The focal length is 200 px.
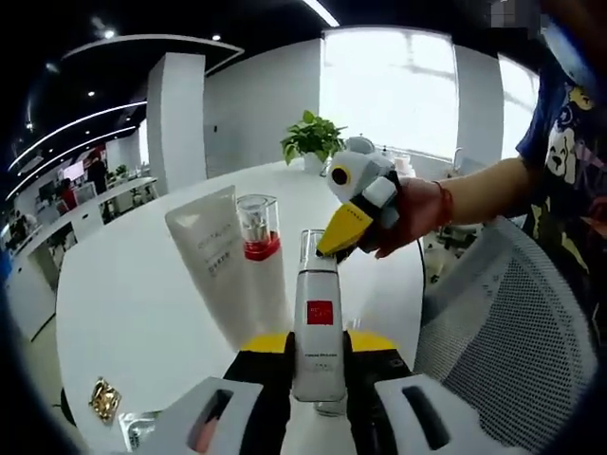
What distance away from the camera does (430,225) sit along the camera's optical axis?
0.734 ft

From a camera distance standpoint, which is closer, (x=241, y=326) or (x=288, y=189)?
(x=241, y=326)

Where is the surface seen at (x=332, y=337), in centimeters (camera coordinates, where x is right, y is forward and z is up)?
(1.0, 9.6, -5.1)

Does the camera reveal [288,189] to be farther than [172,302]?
Yes

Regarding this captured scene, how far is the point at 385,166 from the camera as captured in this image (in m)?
0.209

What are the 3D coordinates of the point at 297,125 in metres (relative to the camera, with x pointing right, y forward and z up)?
(-0.099, 1.129, 0.727)

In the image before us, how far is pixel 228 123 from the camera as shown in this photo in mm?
2685

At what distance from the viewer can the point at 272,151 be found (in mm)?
2648

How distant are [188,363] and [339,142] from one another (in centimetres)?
120.2

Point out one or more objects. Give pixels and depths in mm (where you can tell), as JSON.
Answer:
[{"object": "white tube", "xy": [213, 261], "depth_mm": 122}, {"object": "gold wrapper", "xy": [102, 398]}, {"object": "red collar", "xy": [258, 256], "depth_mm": 170}, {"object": "red square label", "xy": [320, 313], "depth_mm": 108}, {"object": "white desk", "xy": [142, 294]}]

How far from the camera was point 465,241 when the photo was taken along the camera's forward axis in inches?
52.93

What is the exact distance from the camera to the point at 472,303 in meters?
0.192

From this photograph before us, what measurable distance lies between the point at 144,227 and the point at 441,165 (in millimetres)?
2564

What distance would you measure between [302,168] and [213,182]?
58.8cm

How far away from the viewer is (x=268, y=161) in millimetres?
2740

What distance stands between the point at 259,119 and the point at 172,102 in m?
1.342

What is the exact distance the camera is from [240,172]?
3.974 ft

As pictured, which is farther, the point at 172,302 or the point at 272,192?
the point at 272,192
